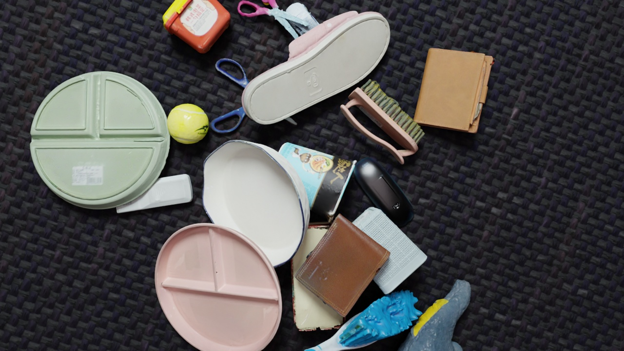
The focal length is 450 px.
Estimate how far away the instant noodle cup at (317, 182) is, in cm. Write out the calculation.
Endpoints: (278, 152), (353, 172)
Actual size ≈ 12.5 cm
Size in pixels = √((353 - 278)² + (172 - 152)²) = 78 px
Depth = focal length × actual size / size in pixels = 450 × 12.5 / 78 = 72.1 cm
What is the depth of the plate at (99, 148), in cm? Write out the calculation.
Endpoints: (30, 142), (170, 142)
Actual size ≈ 22.7 cm
Size in pixels = 170 - 30 = 140 px
Depth = focal length × actual size / size in pixels = 450 × 22.7 / 140 = 73.0 cm
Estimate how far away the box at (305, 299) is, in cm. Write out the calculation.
Endpoints: (310, 226), (327, 330)
Actual size ≈ 17.4 cm
Size in pixels = √((327 - 310)² + (330 - 226)²) = 105 px
Depth = focal length × actual size / size in pixels = 450 × 17.4 / 105 = 74.6 cm
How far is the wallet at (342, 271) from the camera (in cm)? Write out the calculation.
Endpoints: (365, 233), (317, 297)
Actual size ≈ 12.1 cm
Size in pixels = √((365 - 317)² + (297 - 233)²) = 80 px
Depth = focal length × actual size / size in pixels = 450 × 12.1 / 80 = 68.1 cm
